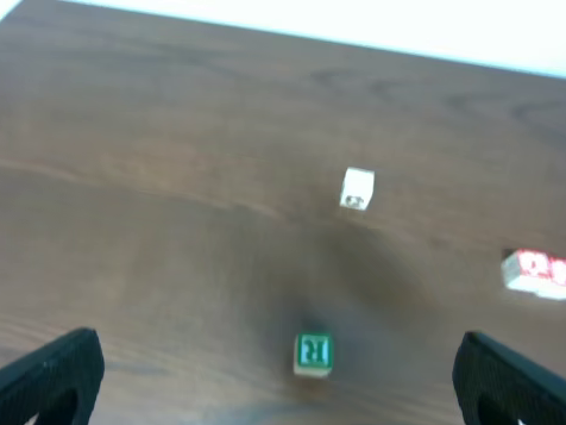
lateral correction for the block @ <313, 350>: right 3 cm
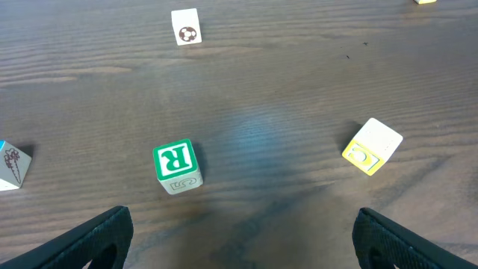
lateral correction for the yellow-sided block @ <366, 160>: right 10 cm
